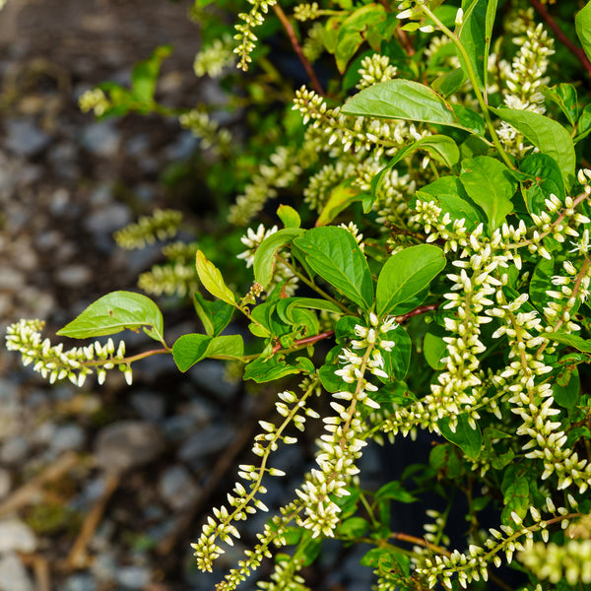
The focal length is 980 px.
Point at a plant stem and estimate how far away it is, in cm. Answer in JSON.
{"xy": [473, 81], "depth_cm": 40.3}
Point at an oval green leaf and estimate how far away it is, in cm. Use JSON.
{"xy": [117, 317], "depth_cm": 44.5}
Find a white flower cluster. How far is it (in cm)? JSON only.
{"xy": [345, 427], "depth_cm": 39.7}
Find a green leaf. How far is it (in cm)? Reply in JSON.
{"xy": [402, 103], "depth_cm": 40.4}
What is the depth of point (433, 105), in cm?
41.0
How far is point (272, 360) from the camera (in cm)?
42.8
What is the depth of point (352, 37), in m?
0.504
